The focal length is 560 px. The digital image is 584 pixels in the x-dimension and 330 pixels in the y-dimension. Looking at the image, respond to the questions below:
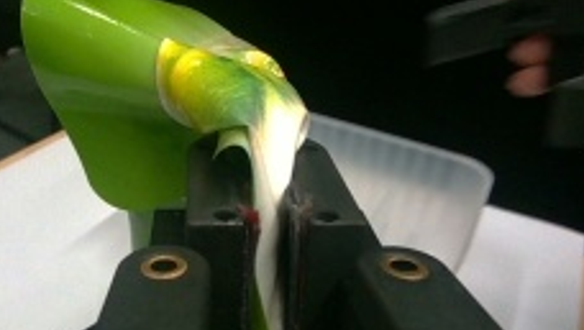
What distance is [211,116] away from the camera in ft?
0.309

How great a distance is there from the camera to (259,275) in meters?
0.084

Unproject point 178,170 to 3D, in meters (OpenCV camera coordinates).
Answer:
(-0.025, 0.001, 0.121)

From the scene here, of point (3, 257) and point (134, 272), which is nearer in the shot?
point (134, 272)

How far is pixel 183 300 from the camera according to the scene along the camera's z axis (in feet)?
0.211

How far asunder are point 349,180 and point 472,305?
1.327 feet

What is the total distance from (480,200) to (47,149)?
1.350ft

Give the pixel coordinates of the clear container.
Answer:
(413, 188)

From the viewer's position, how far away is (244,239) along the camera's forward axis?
78mm

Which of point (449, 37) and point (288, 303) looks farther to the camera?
point (449, 37)

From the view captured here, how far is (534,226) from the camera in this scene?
531mm

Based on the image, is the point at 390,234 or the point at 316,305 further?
the point at 390,234

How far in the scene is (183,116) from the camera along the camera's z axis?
0.100 m

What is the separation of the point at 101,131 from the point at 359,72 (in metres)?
0.941

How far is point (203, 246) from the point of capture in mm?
77

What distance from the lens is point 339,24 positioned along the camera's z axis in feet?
3.373

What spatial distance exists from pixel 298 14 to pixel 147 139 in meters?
0.986

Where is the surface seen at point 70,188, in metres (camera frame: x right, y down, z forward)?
(-0.207, 0.022, 0.496)
